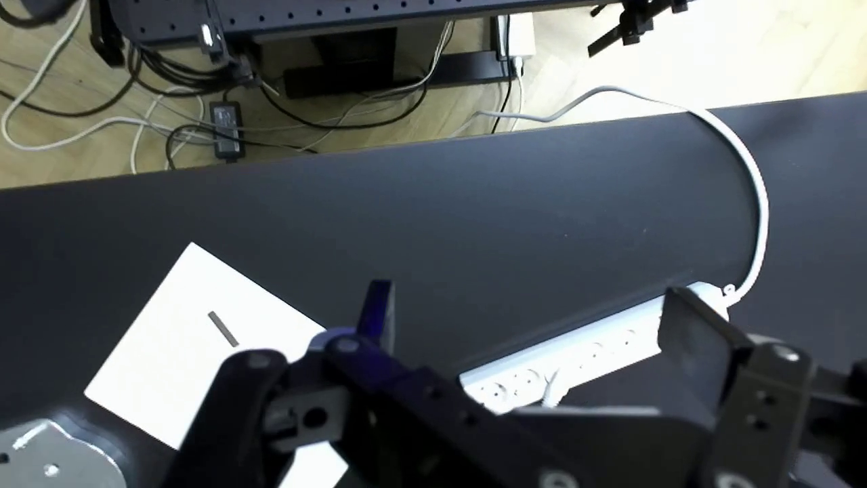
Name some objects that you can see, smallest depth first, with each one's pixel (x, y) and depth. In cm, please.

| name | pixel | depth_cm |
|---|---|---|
| gray metal plate | [36, 453] | 54.4 |
| white paper sheet | [204, 312] | 57.2 |
| white power strip | [583, 354] | 58.8 |
| black power adapter | [225, 116] | 127.6 |

